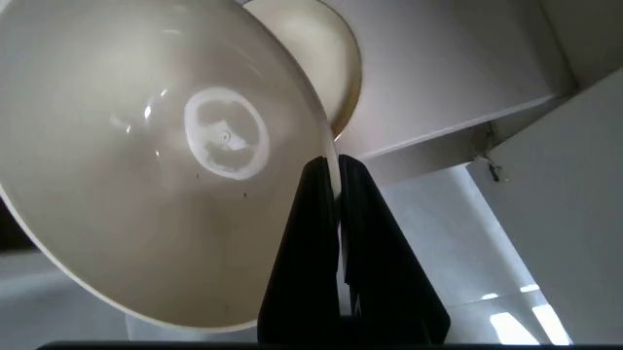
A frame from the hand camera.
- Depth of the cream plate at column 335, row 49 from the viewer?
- 24.6cm
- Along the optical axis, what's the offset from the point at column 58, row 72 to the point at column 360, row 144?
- 6.0cm
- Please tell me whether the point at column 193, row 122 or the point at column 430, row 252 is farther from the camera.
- the point at column 430, row 252
